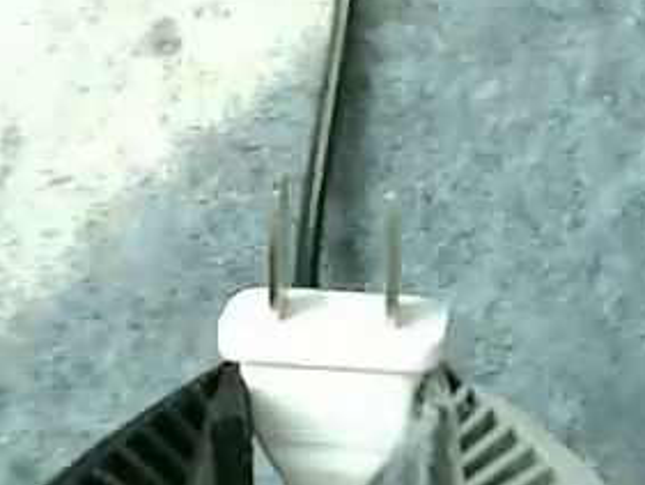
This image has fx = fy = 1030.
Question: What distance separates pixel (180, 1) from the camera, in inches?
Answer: 6.8

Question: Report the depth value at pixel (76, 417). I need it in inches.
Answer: 7.3

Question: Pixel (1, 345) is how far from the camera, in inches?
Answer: 7.3

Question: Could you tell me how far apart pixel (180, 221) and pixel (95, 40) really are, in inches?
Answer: 1.3

